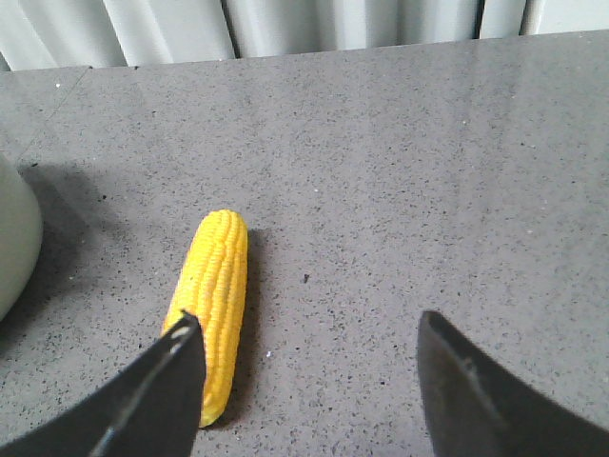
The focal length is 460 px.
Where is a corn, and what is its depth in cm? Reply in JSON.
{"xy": [217, 276], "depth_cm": 31.3}
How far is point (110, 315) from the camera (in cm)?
35.7
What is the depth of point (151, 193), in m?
0.45
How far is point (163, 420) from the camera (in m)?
0.09
